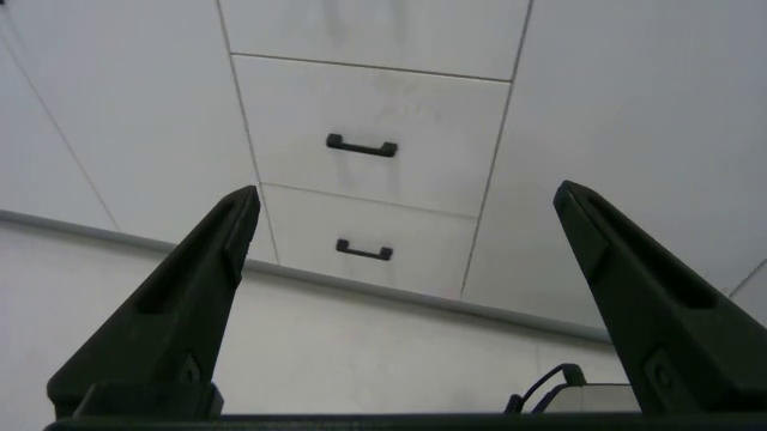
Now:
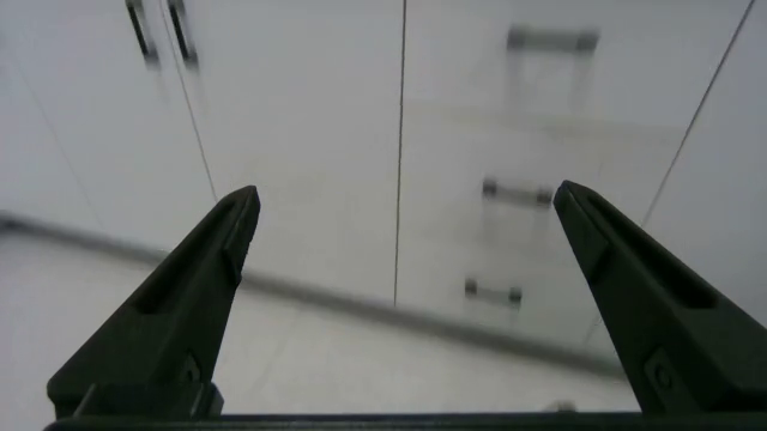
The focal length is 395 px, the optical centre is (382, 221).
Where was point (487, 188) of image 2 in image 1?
[332, 144]
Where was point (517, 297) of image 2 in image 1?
[387, 253]
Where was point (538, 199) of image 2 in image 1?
[388, 154]
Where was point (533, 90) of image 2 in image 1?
[354, 32]
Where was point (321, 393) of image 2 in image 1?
hidden
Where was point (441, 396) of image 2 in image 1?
[325, 352]
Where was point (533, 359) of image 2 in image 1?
[423, 313]
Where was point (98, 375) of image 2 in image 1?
on the gripper
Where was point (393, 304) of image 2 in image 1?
[278, 265]
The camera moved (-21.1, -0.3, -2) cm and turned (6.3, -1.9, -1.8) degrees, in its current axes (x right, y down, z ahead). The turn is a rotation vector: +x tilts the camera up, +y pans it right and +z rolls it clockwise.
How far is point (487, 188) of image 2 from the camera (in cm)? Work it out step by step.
Same point in image 1: (332, 144)
Lens distortion: small
With the camera's turn undone = (332, 144) rotated by (-6.3, 1.9, 1.8) degrees = (348, 187)
Parallax in x = 348 - 487 = -139 px
Pixels from centre = 348 - 382 = -34 px
Depth = (focal length * move right - pixels from centre * move ahead) / parallax = (395 * (-21.1) - (-34) * (-2)) / (-139) = (-8334.5 - 68) / (-139) = -8402.5 / (-139) = 60.4 cm
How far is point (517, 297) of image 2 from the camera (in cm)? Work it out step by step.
Same point in image 1: (387, 253)
Lens distortion: small
With the camera's turn undone = (387, 253) rotated by (-6.3, 1.9, 1.8) degrees = (399, 298)
Parallax in x = 399 - 517 = -118 px
Pixels from centre = 399 - 382 = 17 px
Depth = (focal length * move right - pixels from centre * move ahead) / parallax = (395 * (-21.1) - 17 * (-2)) / (-118) = (-8334.5 - (-34)) / (-118) = -8300.5 / (-118) = 70.3 cm
